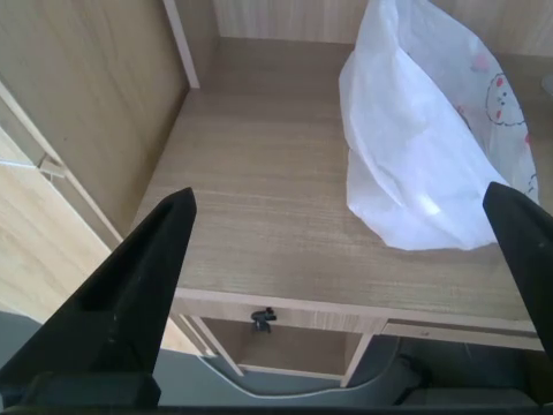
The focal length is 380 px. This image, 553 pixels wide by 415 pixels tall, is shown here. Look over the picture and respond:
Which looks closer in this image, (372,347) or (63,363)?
(63,363)

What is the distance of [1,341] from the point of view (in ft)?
3.746

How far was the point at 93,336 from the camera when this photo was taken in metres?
0.077

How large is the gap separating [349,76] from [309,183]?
145 mm

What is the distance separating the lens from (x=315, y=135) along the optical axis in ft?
1.736

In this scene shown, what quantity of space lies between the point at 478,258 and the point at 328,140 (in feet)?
0.787

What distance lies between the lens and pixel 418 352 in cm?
100.4

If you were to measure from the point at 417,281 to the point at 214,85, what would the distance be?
1.344ft

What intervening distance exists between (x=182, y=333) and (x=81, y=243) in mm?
373

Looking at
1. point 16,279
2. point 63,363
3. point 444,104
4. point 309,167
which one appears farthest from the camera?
point 16,279

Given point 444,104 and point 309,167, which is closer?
point 444,104

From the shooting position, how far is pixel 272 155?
0.510 m

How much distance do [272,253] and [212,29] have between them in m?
0.405

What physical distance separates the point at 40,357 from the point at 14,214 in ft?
1.581

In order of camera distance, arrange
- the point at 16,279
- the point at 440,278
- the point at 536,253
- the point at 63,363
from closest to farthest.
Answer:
the point at 63,363 → the point at 536,253 → the point at 440,278 → the point at 16,279

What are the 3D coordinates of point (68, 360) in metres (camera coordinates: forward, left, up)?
(0.073, 0.038, -0.028)

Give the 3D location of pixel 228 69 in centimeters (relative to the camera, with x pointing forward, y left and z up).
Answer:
(61.9, 7.6, 21.8)

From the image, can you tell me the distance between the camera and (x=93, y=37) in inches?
15.87

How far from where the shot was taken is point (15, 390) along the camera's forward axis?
6.9 cm

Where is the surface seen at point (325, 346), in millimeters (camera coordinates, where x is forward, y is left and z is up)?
(924, -119, -339)

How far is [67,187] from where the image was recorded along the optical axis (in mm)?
411

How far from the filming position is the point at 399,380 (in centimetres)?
96.8

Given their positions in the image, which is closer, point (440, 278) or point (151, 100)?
point (440, 278)
